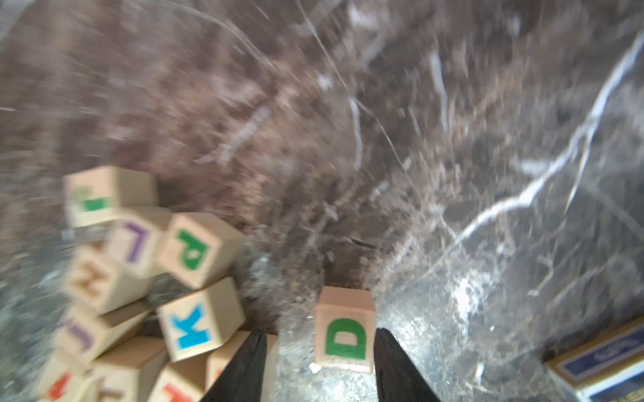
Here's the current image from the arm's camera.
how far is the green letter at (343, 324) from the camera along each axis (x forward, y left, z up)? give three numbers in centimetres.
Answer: [11.3, -1.2, -5.5]
